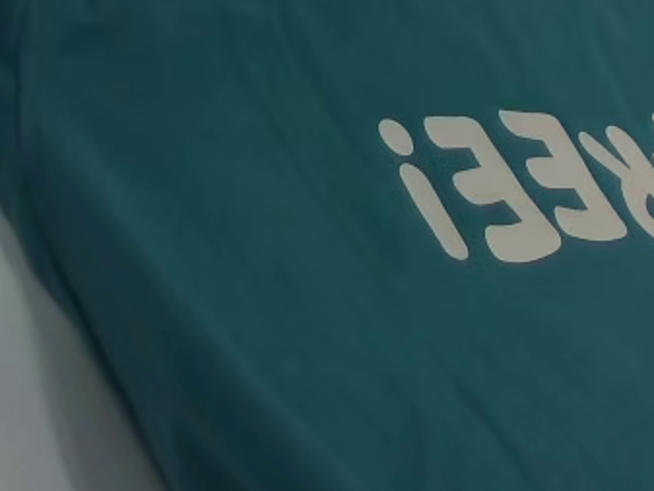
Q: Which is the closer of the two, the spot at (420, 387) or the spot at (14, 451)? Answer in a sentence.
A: In the depth comparison of the spot at (420, 387) and the spot at (14, 451), the closer one is the spot at (14, 451).
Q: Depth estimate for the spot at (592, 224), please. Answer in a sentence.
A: Along the camera's viewing axis, the spot at (592, 224) is 39.9 centimeters out.
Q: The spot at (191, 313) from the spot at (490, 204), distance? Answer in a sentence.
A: distance from the spot at (191, 313) to the spot at (490, 204) is roughly 14.5 centimeters
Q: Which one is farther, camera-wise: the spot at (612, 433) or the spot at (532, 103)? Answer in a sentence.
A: Between the spot at (612, 433) and the spot at (532, 103), the more distant from the lens is the spot at (532, 103).
